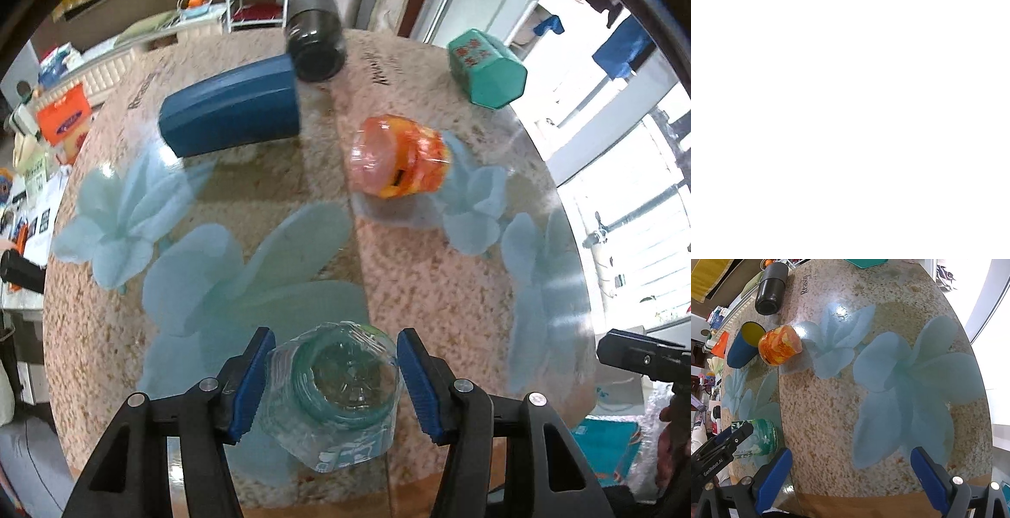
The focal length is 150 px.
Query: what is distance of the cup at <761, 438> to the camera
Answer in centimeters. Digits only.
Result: 20.6
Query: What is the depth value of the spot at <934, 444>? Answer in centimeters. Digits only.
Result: 15.8
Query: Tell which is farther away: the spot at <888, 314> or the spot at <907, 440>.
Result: spot at <888, 314>
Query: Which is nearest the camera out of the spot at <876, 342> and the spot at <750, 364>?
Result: spot at <876, 342>
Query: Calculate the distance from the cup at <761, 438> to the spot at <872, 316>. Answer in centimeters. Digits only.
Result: 26.0
